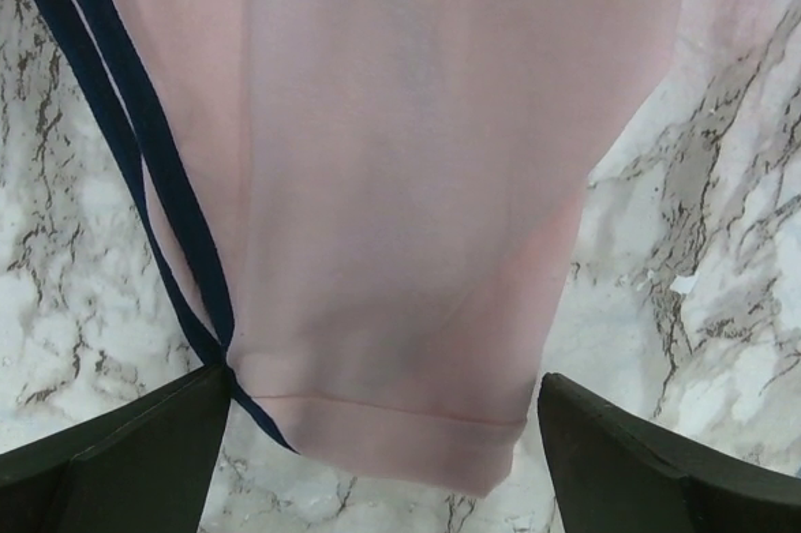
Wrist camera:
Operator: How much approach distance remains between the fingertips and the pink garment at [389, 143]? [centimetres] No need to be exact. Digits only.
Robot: 4
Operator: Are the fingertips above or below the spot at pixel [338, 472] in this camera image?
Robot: above
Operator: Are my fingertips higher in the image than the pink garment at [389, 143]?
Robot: no
